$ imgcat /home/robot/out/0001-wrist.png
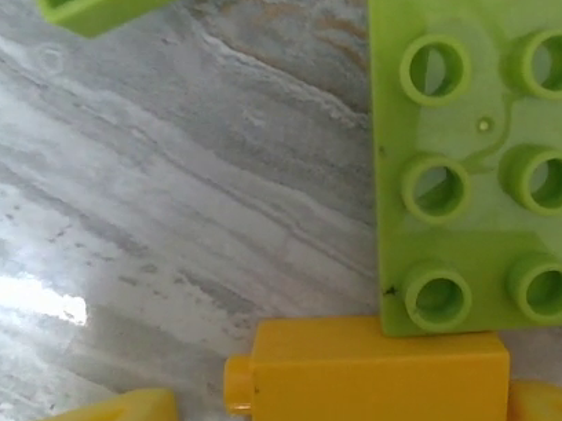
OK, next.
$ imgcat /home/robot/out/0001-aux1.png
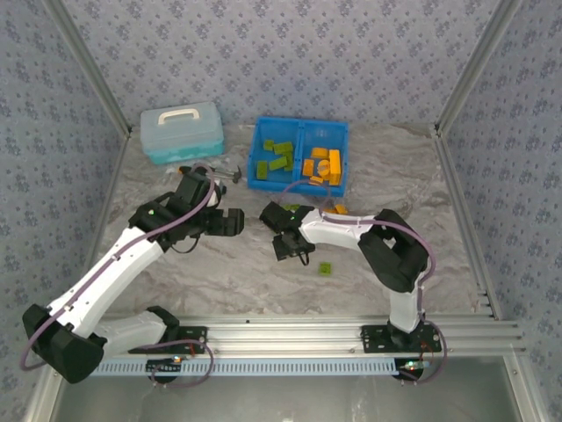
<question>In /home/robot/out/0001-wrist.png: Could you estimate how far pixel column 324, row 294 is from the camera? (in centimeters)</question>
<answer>approximately 9.1 centimeters</answer>
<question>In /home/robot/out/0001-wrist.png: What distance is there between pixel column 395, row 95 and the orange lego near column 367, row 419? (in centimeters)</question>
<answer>approximately 4.7 centimeters</answer>
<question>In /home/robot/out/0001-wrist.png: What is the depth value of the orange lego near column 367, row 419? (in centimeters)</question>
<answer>approximately 7.8 centimeters</answer>
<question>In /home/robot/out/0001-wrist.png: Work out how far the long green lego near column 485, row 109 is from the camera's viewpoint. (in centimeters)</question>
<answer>approximately 7.2 centimeters</answer>
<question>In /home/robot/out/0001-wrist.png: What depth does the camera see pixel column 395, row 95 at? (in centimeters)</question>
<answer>approximately 7.3 centimeters</answer>
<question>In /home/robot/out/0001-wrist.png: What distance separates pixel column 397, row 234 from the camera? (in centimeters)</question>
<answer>approximately 7.8 centimeters</answer>
